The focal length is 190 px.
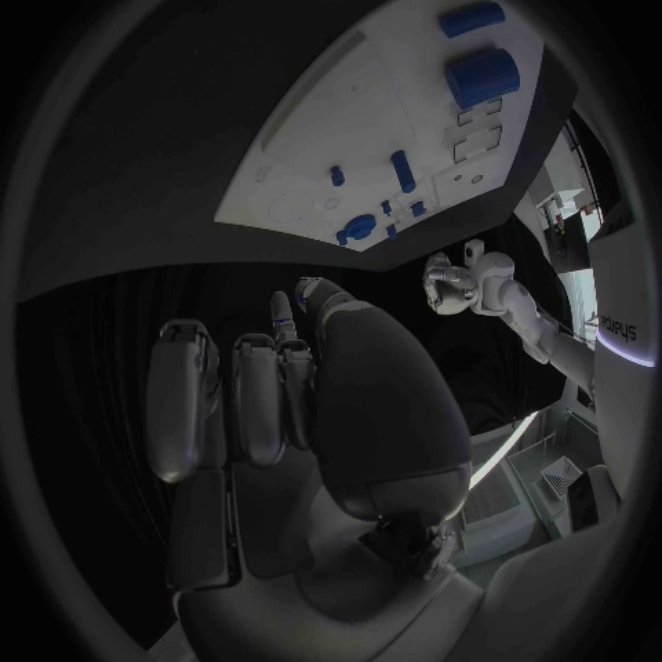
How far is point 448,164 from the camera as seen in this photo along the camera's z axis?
0.642ft

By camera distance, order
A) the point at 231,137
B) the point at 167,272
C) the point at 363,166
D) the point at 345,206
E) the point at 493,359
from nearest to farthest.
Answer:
the point at 231,137, the point at 363,166, the point at 345,206, the point at 167,272, the point at 493,359

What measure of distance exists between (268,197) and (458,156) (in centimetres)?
23.9

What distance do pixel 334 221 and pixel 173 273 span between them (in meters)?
0.76

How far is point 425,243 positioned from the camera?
577 mm

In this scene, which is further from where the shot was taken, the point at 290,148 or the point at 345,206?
the point at 345,206

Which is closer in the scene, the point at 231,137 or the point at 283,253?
the point at 231,137

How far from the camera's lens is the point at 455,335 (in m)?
0.93

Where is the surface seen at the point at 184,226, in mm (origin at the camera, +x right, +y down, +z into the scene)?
(-186, -108, 184)

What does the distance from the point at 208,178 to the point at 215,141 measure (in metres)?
0.04

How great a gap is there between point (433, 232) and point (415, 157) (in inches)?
15.63

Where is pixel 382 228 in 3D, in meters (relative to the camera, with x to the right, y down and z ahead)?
(0.126, -0.183, 0.380)

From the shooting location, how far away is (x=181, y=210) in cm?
15.9

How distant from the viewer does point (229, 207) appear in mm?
187

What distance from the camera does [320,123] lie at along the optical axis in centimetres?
11.3

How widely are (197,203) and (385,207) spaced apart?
10.91 inches

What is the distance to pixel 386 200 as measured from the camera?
273 mm

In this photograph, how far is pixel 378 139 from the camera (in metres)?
0.14

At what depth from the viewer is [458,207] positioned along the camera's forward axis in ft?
1.10

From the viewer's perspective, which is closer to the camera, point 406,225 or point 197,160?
point 197,160

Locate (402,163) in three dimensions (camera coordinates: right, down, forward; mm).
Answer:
(80, -142, 157)

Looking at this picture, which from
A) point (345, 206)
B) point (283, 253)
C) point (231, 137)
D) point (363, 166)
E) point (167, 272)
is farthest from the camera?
point (167, 272)

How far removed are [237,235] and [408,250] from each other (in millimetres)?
582
